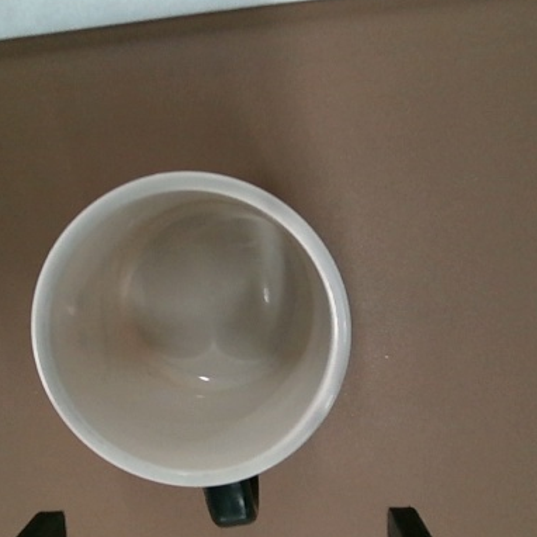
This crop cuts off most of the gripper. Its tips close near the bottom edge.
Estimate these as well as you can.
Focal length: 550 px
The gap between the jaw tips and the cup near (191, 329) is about 0.099 meters.
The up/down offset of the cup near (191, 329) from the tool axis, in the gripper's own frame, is 0.045 meters up.
